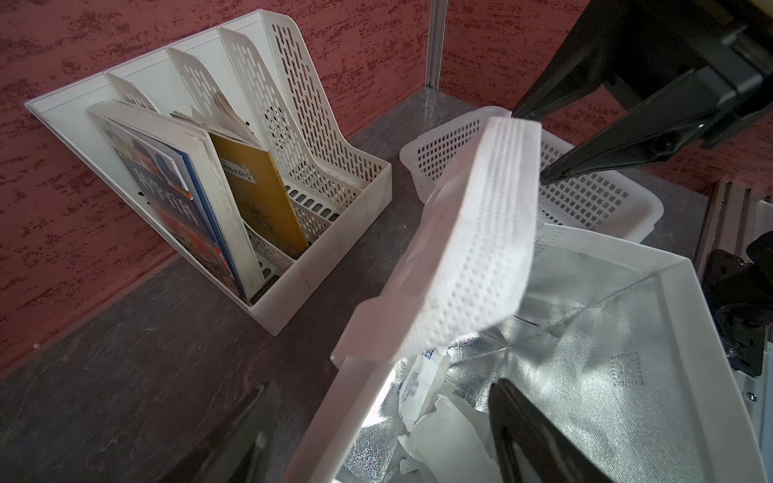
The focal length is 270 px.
<question>Would you say the yellow booklet near (251, 172) is left or right of the gripper?</question>
<answer>left</answer>
<question>State the up/down offset of the yellow booklet near (251, 172) from the gripper's pointing line in the end effector's frame.</question>
<answer>up 0.7 cm</answer>
<question>Along the gripper's forward direction, how far do the fingertips have left to the yellow booklet near (251, 172)?</question>
<answer>~26.9 cm</answer>
